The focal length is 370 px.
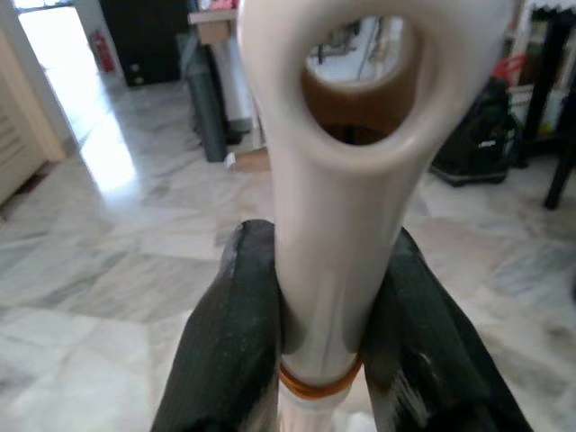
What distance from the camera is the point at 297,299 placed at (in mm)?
69

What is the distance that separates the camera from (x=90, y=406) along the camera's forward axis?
85.9cm

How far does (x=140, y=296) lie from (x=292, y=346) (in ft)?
3.822

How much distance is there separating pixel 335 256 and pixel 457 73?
0.120 ft

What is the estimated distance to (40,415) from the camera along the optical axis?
2.800 ft

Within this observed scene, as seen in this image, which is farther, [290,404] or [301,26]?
[290,404]

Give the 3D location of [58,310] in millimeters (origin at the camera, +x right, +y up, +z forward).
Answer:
(-706, -292, 1107)

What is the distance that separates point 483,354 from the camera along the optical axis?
0.063 meters

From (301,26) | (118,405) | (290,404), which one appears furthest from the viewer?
(118,405)

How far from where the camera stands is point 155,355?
0.950 meters

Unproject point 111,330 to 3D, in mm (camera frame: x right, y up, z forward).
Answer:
(-507, -326, 1026)

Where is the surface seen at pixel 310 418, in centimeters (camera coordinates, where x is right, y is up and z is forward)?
(0.5, -5.8, 10.4)

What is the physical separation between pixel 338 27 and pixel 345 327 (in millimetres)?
55

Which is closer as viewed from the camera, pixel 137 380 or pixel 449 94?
pixel 449 94

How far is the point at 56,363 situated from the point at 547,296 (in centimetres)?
132.1

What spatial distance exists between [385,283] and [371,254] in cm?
1.2

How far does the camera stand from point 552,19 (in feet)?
4.113

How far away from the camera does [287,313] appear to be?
0.242 feet

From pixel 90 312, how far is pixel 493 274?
119.8 cm

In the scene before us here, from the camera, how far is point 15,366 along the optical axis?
0.958m

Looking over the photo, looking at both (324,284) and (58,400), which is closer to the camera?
(324,284)

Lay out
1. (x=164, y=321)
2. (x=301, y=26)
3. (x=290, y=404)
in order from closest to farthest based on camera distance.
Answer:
1. (x=301, y=26)
2. (x=290, y=404)
3. (x=164, y=321)

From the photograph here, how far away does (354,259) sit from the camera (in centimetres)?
6.2
